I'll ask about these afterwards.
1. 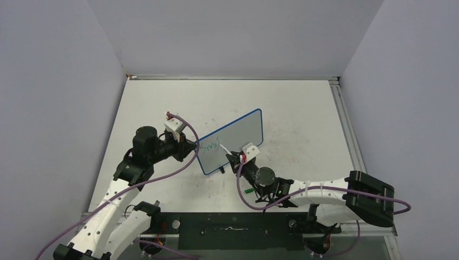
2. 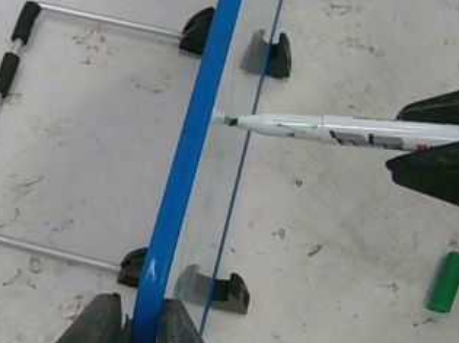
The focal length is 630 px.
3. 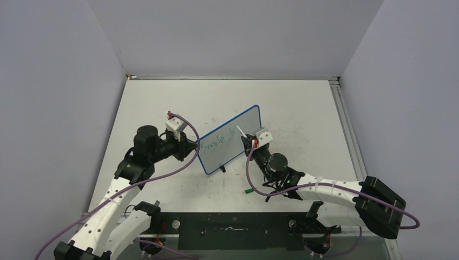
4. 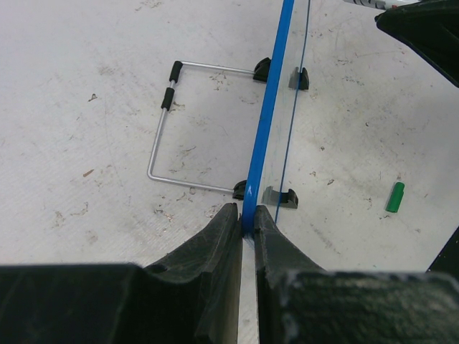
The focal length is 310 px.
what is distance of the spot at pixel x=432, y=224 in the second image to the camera 41.9 cm
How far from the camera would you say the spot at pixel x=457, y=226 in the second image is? 42.4 cm
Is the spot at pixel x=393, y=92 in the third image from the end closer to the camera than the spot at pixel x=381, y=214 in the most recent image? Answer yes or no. No
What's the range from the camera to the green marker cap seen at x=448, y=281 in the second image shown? 39.9 cm
